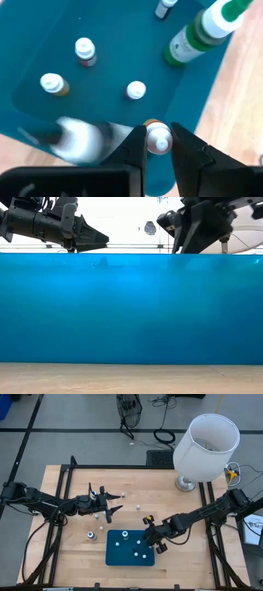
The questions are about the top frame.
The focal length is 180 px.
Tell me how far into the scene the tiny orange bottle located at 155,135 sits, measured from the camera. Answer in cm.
9.1 cm

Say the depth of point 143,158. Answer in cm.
6.5 cm

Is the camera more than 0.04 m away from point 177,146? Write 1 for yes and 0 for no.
1

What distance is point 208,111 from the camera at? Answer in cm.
22.5 cm

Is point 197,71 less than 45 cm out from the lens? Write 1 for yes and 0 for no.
1

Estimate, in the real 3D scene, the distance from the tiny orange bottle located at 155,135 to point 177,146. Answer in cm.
1.3 cm

